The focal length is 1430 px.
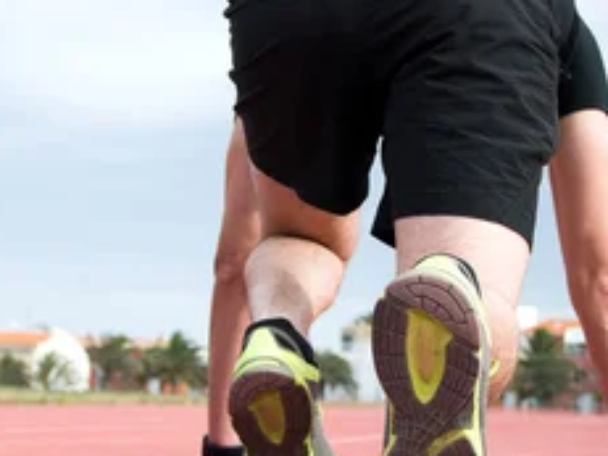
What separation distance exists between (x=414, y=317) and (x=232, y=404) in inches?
26.1

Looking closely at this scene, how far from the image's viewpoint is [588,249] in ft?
13.0

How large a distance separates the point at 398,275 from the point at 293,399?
0.56 metres

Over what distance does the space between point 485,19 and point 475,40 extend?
5cm

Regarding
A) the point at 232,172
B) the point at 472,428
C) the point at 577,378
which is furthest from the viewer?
the point at 577,378

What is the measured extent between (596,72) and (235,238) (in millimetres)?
1180

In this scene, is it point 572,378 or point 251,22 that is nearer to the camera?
point 251,22

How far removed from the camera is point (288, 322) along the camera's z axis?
9.77ft

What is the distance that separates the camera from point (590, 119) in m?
3.74

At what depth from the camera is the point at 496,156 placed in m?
2.64

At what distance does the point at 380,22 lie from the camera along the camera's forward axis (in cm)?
279

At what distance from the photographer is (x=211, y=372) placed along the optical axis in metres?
4.39

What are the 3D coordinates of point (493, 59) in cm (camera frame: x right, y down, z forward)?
(35, -32, 270)

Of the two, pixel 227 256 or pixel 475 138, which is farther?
pixel 227 256

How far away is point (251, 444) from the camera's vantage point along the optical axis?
319 cm

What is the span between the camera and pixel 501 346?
2629 mm

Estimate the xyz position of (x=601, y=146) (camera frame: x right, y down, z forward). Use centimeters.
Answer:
(78, -21, 378)

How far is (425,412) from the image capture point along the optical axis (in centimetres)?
240

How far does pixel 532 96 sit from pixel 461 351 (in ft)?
1.94

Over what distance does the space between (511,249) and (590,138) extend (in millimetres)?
1191

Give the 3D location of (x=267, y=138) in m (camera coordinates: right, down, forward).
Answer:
(-0.08, -0.19, 3.07)

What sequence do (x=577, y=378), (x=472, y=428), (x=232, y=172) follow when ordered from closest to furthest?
1. (x=472, y=428)
2. (x=232, y=172)
3. (x=577, y=378)
